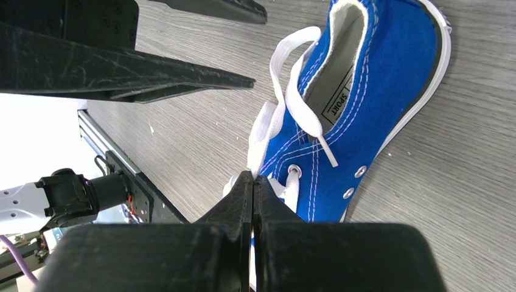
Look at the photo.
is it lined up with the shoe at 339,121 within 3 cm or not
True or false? false
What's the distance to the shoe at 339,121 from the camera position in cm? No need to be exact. 12 cm
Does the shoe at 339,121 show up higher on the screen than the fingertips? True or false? true
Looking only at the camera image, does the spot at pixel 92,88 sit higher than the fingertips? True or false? true
